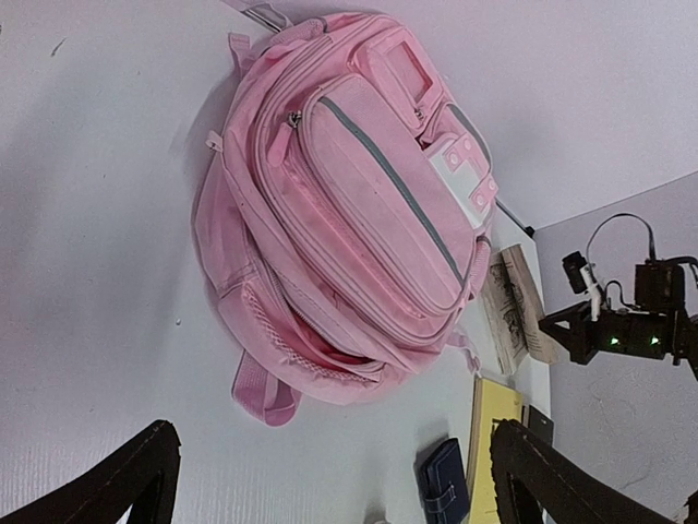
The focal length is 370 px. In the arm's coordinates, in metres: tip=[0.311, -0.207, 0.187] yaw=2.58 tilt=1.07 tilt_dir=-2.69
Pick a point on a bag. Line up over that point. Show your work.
Bag: at (345, 210)
Going straight down, the gripper lands at: (152, 408)
Gap right in the image ≈ 0.080 m
Gap up in the image ≈ 0.137 m
Image right, in the arm's axes = (cos(yaw), sin(yaw)) = (cos(2.58), sin(2.58)) = (-0.846, 0.533)
Image up, in the arm's axes = (-sin(yaw), cos(yaw)) = (-0.533, -0.846)
Move = gap right · image right + gap up · image up = 0.080 · (-0.846, 0.533) + 0.137 · (-0.533, -0.846) = (-0.141, -0.073) m
Goal = tip + move = (0.311, -0.207) + (-0.141, -0.073) = (0.170, -0.280) m
Distance to move = √((-0.141)² + (-0.073)²) = 0.159 m
Lined up before the move (within 0.02 m)? 0.159 ≥ 0.02, so no
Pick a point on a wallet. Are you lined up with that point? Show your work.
Wallet: at (442, 475)
Going straight down, the gripper lands at: (152, 408)
Gap right in the image ≈ 0.297 m
Gap up in the image ≈ -0.077 m
Image right, in the arm's axes = (cos(yaw), sin(yaw)) = (cos(2.58), sin(2.58)) = (-0.846, 0.533)
Image up, in the arm's axes = (-sin(yaw), cos(yaw)) = (-0.533, -0.846)
Move = gap right · image right + gap up · image up = 0.297 · (-0.846, 0.533) + (-0.077) · (-0.533, -0.846) = (-0.210, 0.223) m
Goal = tip + move = (0.311, -0.207) + (-0.210, 0.223) = (0.101, 0.016) m
Distance to move = √((-0.210)² + 0.223²) = 0.306 m
Lined up (within 0.02 m)? 0.306 ≥ 0.02, so no
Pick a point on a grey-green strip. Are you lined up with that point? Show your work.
Grey-green strip: at (354, 130)
Going straight down, the gripper lands at: (152, 408)
Gap right in the image ≈ 0.082 m
Gap up in the image ≈ 0.204 m
Image right, in the arm's axes = (cos(yaw), sin(yaw)) = (cos(2.58), sin(2.58)) = (-0.846, 0.533)
Image up, in the arm's axes = (-sin(yaw), cos(yaw)) = (-0.533, -0.846)
Move = gap right · image right + gap up · image up = 0.082 · (-0.846, 0.533) + 0.204 · (-0.533, -0.846) = (-0.178, -0.129) m
Goal = tip + move = (0.311, -0.207) + (-0.178, -0.129) = (0.133, -0.336) m
Distance to move = √((-0.178)² + (-0.129)²) = 0.220 m
Lined up (within 0.02 m)? 0.220 ≥ 0.02, so no
